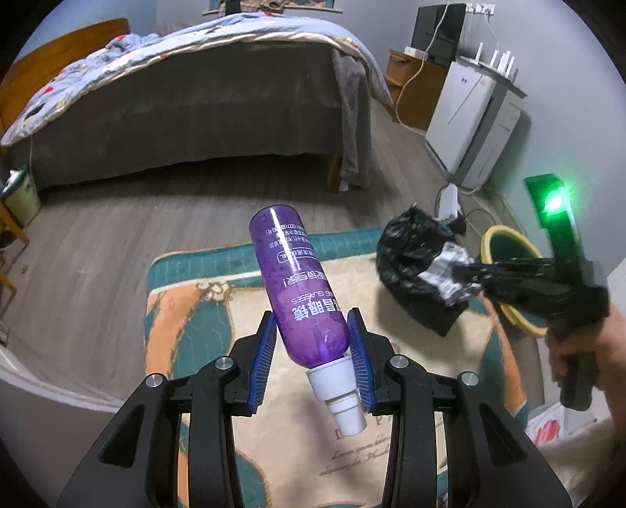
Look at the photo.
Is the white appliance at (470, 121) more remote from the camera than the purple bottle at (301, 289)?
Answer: yes
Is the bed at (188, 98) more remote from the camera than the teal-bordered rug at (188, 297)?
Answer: yes
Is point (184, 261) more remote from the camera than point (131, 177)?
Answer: no
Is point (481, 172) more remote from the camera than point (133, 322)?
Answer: yes
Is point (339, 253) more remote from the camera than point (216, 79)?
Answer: no
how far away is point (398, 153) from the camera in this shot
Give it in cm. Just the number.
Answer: 105.7
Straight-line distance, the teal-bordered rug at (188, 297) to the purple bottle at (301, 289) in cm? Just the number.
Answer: 23.3
